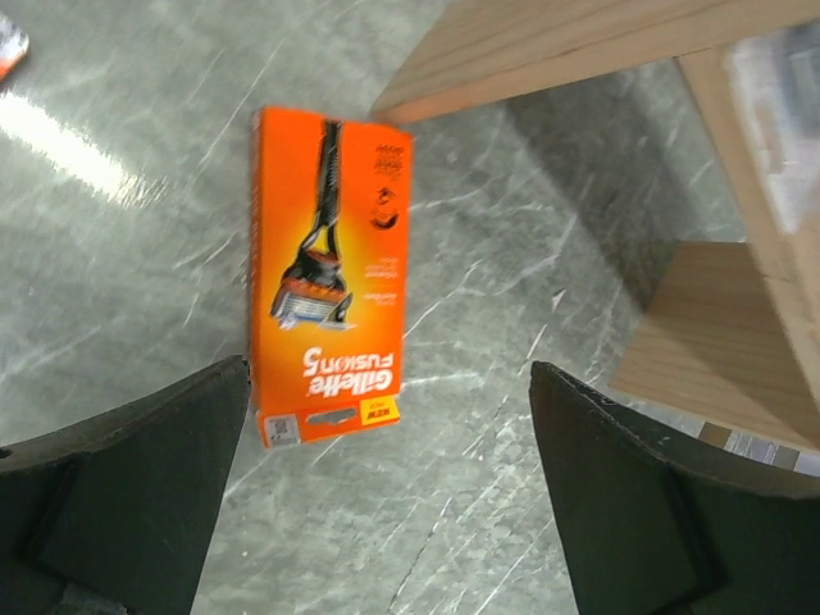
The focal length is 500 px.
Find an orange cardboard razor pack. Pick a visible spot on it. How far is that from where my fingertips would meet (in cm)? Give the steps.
Where the fingertips would meet: at (388, 370), depth ≈ 14.9 cm
Orange cardboard razor pack: at (331, 182), depth ≈ 30.0 cm
Ahead = object depth - fingertip depth = 30.0 - 14.9 = 15.1 cm
Right of the fingertips ≈ -4.0 cm
Down from the fingertips ≈ -9.4 cm
Distance = √(ahead² + right² + down²) = √(15.1² + (-4.0)² + (-9.4)²) = 18.2 cm
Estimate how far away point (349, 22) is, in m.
0.314
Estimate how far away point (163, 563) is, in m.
0.098
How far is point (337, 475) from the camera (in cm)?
36.2
